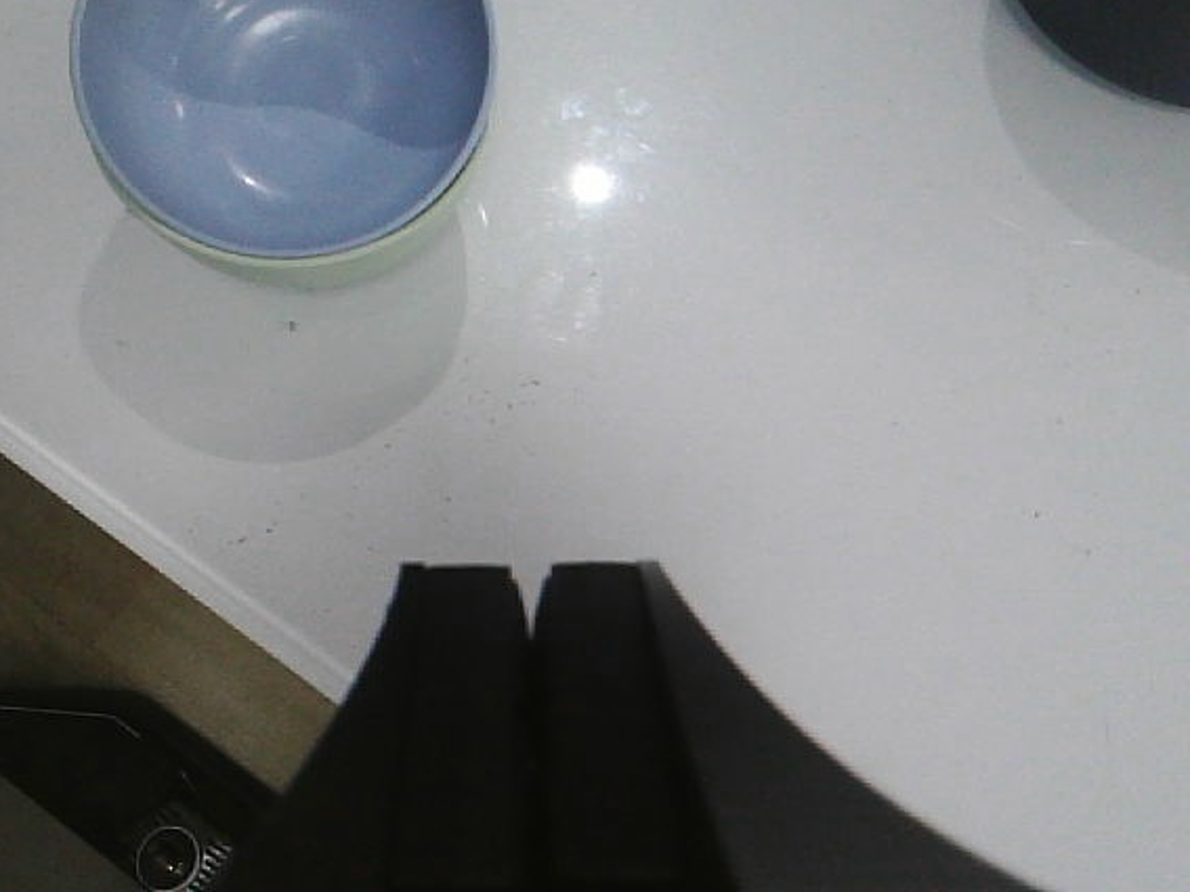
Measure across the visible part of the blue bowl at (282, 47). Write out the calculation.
Actual span ≈ 13.4 cm
Edge pixels: (72, 72), (492, 72)
Span in pixels = 492 − 72 = 420 px
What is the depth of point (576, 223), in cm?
40.1
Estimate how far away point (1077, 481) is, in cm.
37.0
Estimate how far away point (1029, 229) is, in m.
0.411
